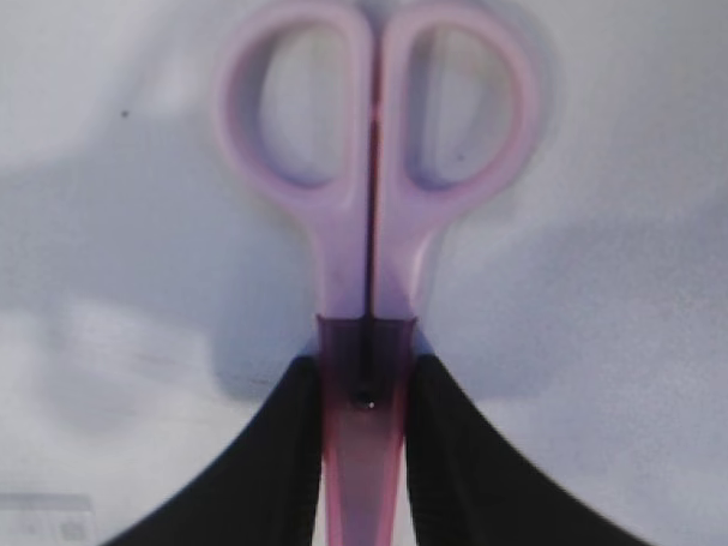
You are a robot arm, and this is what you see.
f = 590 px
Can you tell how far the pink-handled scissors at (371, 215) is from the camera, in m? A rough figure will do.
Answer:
0.10
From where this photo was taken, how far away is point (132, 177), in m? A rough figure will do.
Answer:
0.10
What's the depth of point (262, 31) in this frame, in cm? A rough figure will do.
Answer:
9
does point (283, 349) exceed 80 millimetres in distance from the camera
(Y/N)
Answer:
Y
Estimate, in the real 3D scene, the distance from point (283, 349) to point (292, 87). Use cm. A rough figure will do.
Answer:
5
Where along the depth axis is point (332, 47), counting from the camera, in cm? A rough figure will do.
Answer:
9
